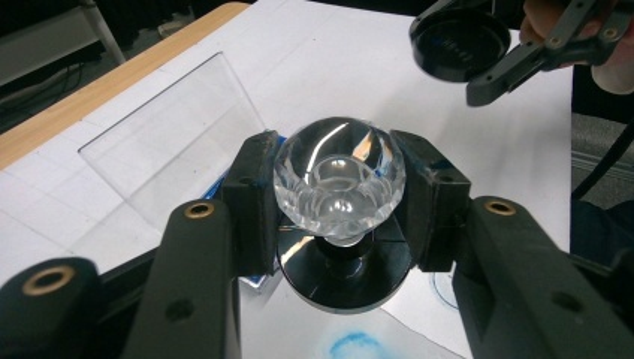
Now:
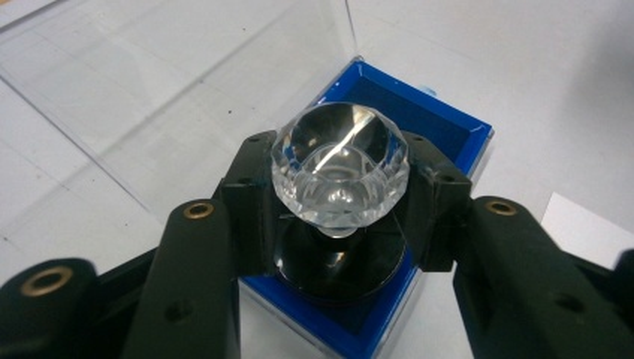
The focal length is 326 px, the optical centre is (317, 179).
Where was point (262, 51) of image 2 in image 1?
[215, 135]
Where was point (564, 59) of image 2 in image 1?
[404, 111]
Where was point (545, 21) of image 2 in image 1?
[394, 90]
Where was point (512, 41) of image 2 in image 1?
[372, 105]
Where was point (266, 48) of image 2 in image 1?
[217, 132]
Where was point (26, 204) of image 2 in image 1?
[82, 234]
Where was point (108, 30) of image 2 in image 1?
[123, 136]
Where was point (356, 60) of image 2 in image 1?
[265, 132]
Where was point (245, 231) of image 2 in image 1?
on the gripper
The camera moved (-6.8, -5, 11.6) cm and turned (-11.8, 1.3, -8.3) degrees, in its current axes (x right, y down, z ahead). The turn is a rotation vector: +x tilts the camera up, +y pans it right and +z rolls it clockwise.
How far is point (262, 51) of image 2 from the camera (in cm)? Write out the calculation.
In image 1: (215, 135)
Lens distortion: small
Corrected for the turn = (215, 135) rotated by (11.8, -1.3, 8.3) degrees = (214, 47)
Disparity in x = 214 - 262 = -48 px
Pixels from centre = 214 - 317 = -103 px
Depth = (focal length * move right - pixels from centre * move ahead) / disparity = (326 * (-6.8) - (-103) * 11.6) / (-48) = (-2216.8 - (-1194.8)) / (-48) = -1022 / (-48) = 21.3 cm
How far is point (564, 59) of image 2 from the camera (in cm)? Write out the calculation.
In image 1: (404, 111)
Lens distortion: small
Corrected for the turn = (404, 111) rotated by (11.8, -1.3, 8.3) degrees = (416, 52)
Disparity in x = 416 - 564 = -148 px
Pixels from centre = 416 - 317 = 99 px
Depth = (focal length * move right - pixels from centre * move ahead) / disparity = (326 * (-6.8) - 99 * 11.6) / (-148) = (-2216.8 - 1148.4) / (-148) = -3365.2 / (-148) = 22.7 cm
